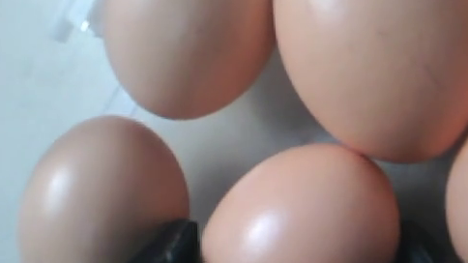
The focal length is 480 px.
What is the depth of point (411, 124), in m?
0.093
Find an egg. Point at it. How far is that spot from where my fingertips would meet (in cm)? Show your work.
Where the fingertips would meet: at (296, 253), depth ~ 12.0 cm
Egg: at (189, 21), depth ~ 10.2 cm
Forward = object depth - fingertip depth = 10.2 - 12.0 = -1.8 cm
Right of the fingertips ~ -2.3 cm
Down from the fingertips ~ -5.4 cm
Straight-line distance = sqrt(forward**2 + right**2 + down**2) = sqrt((-1.8)**2 + (-2.3)**2 + (-5.4)**2) = 6.1 cm
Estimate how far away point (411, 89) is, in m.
0.089
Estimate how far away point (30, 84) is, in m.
0.185
